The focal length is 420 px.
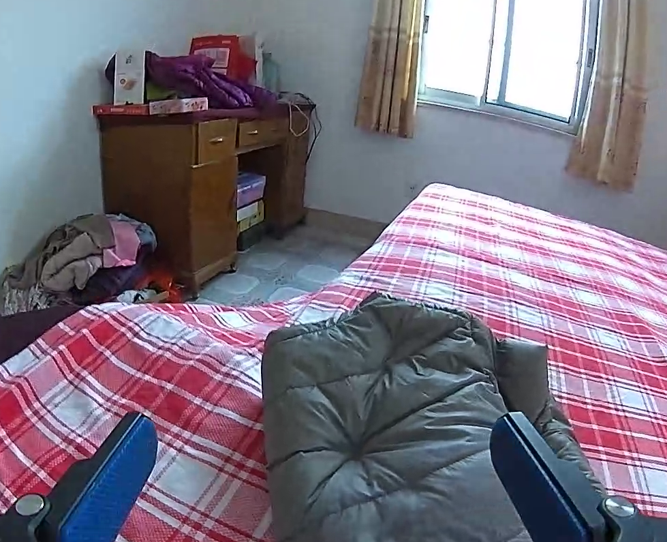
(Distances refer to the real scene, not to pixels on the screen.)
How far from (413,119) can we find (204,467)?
2170mm

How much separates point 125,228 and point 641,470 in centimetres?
170.9

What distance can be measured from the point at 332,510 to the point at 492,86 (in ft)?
7.76

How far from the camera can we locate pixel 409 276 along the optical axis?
731 millimetres

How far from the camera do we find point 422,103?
86.30 inches

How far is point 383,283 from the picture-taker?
70.5 cm

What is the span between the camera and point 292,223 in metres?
2.51

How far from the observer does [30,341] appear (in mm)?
434

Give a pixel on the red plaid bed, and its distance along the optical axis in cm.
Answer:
(625, 305), 73.9 cm

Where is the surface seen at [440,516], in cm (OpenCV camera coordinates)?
(6.6, 14.6, 21.7)

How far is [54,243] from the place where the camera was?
1.37m

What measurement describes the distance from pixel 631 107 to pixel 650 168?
354mm

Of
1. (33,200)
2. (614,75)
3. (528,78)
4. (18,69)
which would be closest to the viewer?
(18,69)

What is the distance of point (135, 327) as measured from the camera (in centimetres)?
47.9

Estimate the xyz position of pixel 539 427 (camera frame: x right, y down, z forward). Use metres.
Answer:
(0.178, 0.131, 0.313)

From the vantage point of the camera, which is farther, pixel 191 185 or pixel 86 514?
pixel 191 185

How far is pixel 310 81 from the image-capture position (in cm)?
234.7

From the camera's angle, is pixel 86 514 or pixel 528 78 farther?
pixel 528 78
